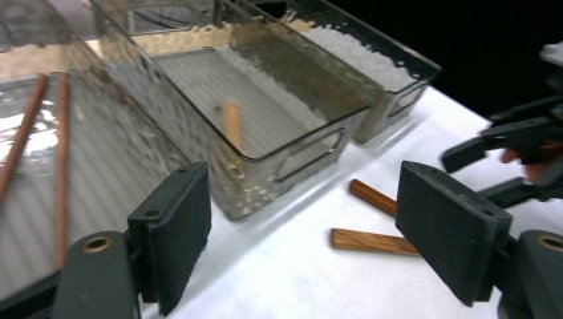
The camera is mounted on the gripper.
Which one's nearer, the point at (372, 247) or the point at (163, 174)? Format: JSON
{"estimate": "point at (163, 174)"}

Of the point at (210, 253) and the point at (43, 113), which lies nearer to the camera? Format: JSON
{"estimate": "point at (210, 253)"}

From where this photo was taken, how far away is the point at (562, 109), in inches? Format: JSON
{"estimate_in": 9.4}

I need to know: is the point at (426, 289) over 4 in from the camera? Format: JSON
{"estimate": true}

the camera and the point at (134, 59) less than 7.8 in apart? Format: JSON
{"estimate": false}

